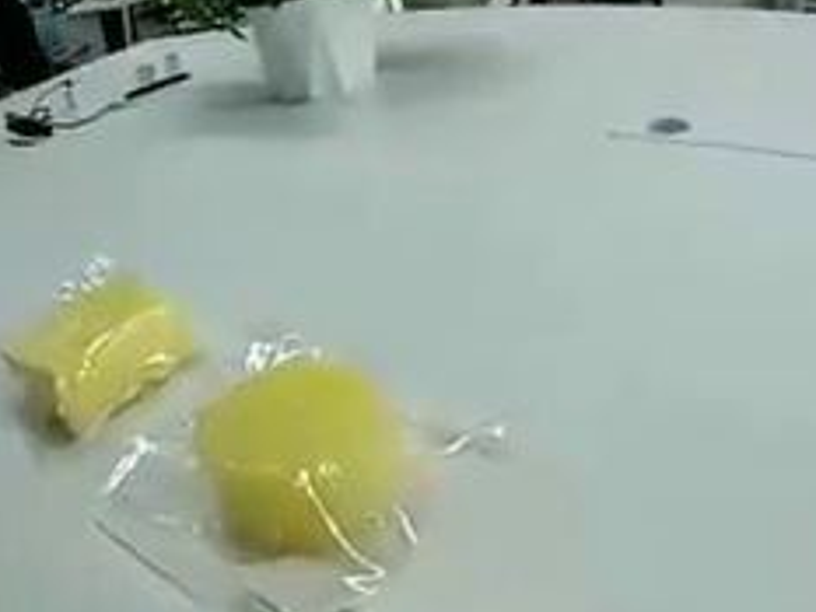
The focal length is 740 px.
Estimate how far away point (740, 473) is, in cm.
26.1
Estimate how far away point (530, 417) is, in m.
0.315
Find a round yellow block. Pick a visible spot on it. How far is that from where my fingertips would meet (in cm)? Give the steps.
Where the fingertips would meet: at (482, 573), depth ≈ 12.8 cm
Round yellow block: at (302, 452), depth ≈ 25.7 cm
Ahead = object depth − fingertip depth = 25.7 − 12.8 = 12.9 cm
Right of the fingertips ≈ -5.3 cm
Down from the fingertips ≈ 0.9 cm
Total distance = √(ahead² + right² + down²) = √(12.9² + (-5.3)² + 0.9²) = 14.0 cm
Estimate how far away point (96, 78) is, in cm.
142.6
